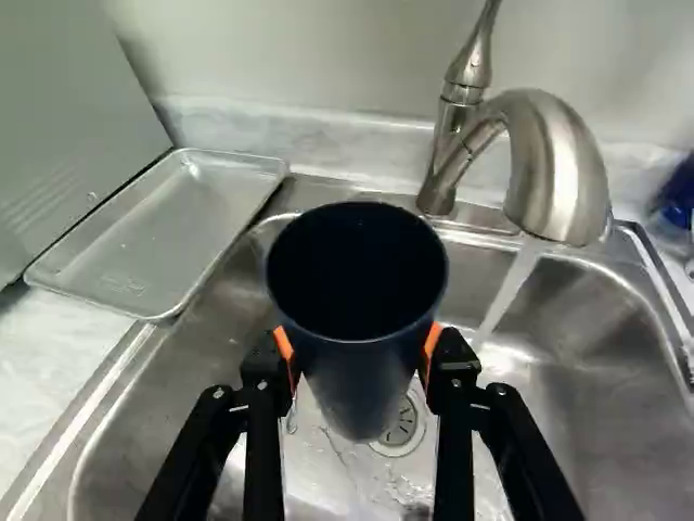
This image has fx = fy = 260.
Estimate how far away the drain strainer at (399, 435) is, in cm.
39.2
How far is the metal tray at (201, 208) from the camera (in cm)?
37.2
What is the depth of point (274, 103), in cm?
43.4
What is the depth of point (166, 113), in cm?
46.6
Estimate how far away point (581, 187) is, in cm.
13.2
